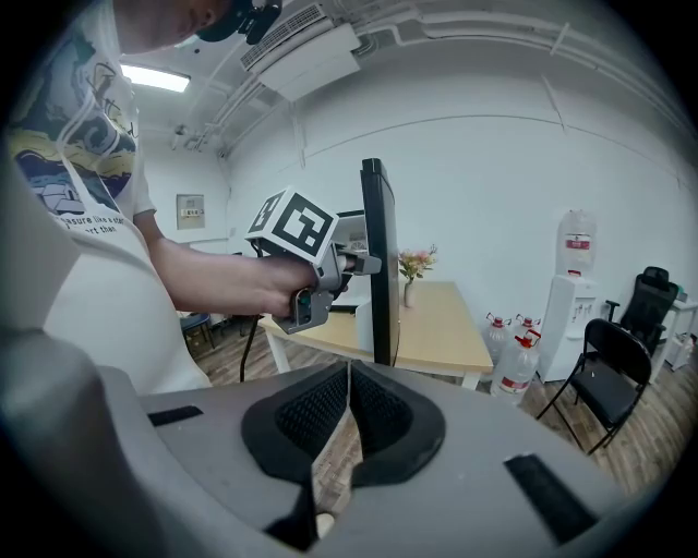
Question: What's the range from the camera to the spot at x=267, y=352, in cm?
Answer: Looks like 169.8 centimetres.

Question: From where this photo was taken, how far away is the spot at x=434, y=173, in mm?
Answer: It's roughly 1106 millimetres from the lens.

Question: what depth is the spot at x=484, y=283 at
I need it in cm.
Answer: Close to 110.2 centimetres.

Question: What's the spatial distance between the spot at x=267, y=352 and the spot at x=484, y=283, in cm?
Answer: roughly 225.1 centimetres

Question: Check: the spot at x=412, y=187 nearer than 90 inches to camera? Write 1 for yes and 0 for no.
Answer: 1

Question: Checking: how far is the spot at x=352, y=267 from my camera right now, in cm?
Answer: Looks like 22.8 centimetres.

